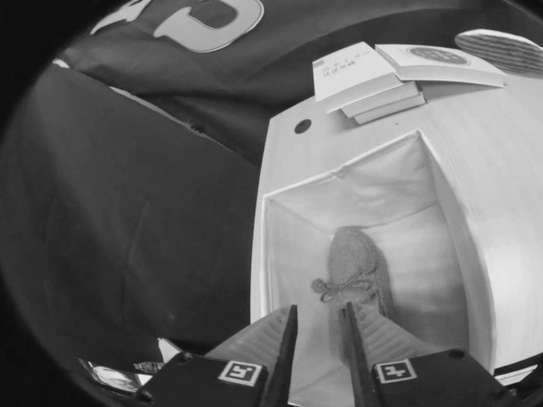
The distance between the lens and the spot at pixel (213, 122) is 861 millimetres.
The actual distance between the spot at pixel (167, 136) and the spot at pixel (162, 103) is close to 179 millimetres.
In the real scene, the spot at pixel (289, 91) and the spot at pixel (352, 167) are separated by 637 millimetres, point to point.
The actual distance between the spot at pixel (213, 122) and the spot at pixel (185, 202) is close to 384 millimetres.
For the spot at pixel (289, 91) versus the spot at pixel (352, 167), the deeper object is the spot at pixel (289, 91).
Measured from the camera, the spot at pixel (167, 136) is 774 millimetres away.
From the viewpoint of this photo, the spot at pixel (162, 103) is 763 millimetres away.
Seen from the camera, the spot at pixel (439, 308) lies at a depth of 201 millimetres.
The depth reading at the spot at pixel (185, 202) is 814 millimetres.
